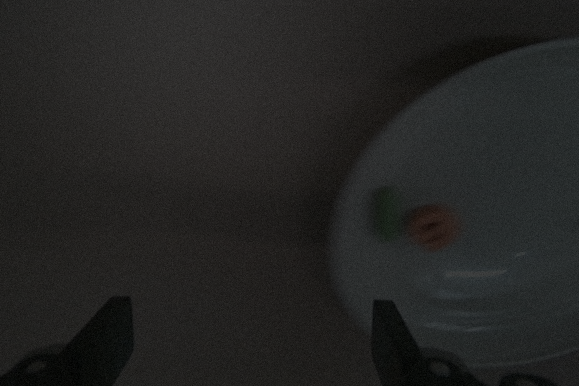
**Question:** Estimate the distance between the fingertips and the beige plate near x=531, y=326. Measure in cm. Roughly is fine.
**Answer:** 20 cm

